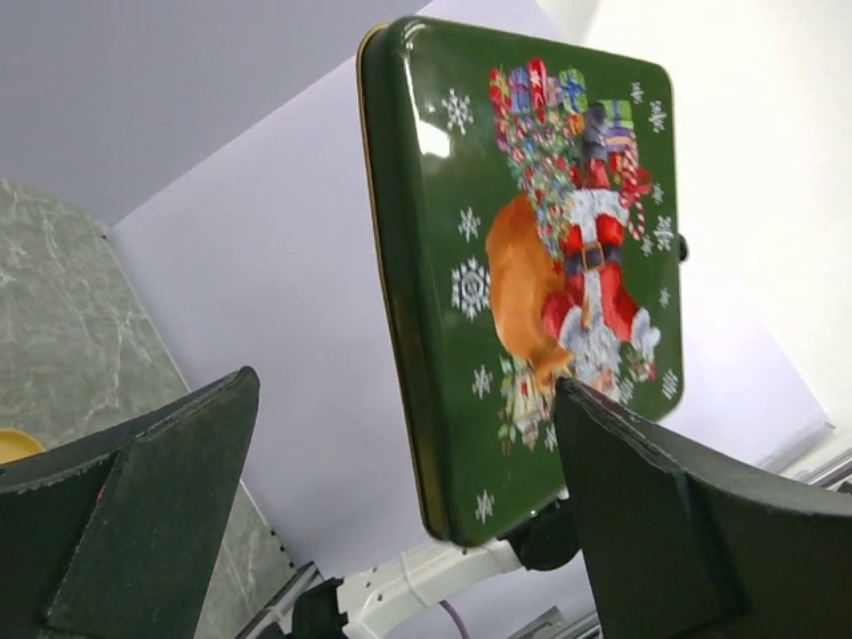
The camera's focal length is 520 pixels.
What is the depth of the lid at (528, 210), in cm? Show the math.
Actual span ~ 16.6 cm
Edge pixels: (509, 33), (560, 489)
Span in the image = sqrt((560 - 509)**2 + (489 - 33)**2) = 459 px
Distance = focal length * actual span / span in the image = 520 * 16.6 / 459 = 18.8 cm
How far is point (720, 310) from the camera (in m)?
0.913
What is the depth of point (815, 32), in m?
0.959
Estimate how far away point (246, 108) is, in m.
0.903
